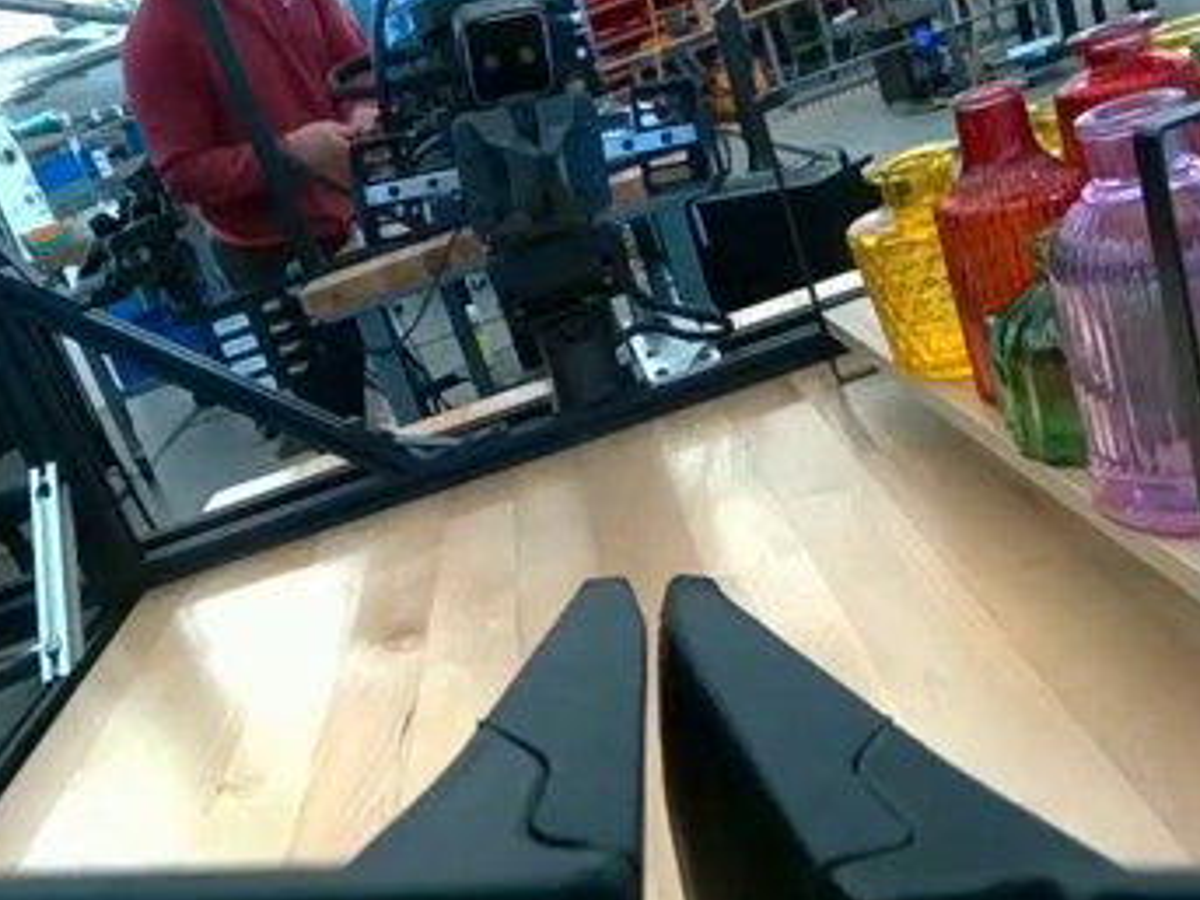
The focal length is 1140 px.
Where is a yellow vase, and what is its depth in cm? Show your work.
Pixel: (893, 236)
Opposite edges: (897, 155), (914, 375)
Span in pixels = √((914 − 897)² + (375 − 155)²) = 221 px
Actual span ≈ 10.1 cm
Depth = focal length × actual span ÷ span in pixels = 1140 × 10.1 ÷ 221 = 52.1 cm
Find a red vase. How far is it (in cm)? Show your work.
Pixel: (1009, 197)
Opposite edges: (978, 388), (1024, 94)
Span in pixels = √((1024 − 978)² + (388 − 94)²) = 298 px
Actual span ≈ 11.9 cm
Depth = focal length × actual span ÷ span in pixels = 1140 × 11.9 ÷ 298 = 45.5 cm
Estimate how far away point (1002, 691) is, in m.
0.367
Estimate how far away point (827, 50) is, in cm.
387.3
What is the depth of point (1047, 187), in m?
0.431
